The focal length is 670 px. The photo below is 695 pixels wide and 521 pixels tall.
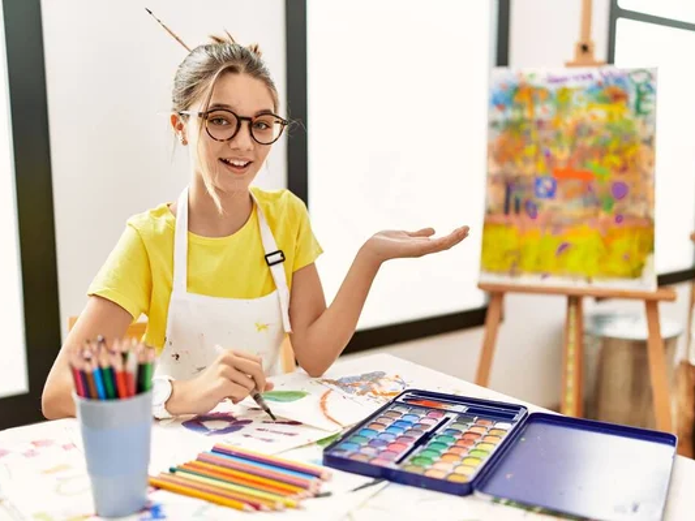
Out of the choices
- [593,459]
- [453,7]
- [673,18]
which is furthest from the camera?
[673,18]

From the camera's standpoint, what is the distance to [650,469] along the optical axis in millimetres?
915

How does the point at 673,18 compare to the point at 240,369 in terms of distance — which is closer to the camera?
the point at 240,369

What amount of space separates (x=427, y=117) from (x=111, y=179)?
132cm

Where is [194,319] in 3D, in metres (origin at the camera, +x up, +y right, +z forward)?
(-0.12, -0.31, 1.39)

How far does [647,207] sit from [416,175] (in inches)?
34.9

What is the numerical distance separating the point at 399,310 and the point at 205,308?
4.68ft

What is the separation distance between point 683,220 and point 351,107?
2.59 meters

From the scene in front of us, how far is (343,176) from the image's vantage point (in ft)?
8.03

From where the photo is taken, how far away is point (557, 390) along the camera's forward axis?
3.29 meters

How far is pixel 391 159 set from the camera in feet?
8.49

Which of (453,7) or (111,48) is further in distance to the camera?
(453,7)

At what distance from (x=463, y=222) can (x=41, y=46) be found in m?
1.79

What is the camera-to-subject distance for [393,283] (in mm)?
2680

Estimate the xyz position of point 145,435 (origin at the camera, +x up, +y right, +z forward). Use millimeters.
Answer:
(-207, -239, 800)

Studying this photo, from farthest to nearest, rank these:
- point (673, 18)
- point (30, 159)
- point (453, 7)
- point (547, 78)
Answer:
1. point (673, 18)
2. point (453, 7)
3. point (547, 78)
4. point (30, 159)

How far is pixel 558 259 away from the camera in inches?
88.1

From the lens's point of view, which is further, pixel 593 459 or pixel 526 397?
pixel 526 397

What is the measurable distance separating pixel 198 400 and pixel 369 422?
28 cm

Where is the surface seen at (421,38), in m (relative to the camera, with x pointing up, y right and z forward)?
(0.87, 0.29, 2.62)

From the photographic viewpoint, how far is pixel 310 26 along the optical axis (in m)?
2.27

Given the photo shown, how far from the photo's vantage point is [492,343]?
2266 millimetres

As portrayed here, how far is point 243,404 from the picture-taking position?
46.4 inches
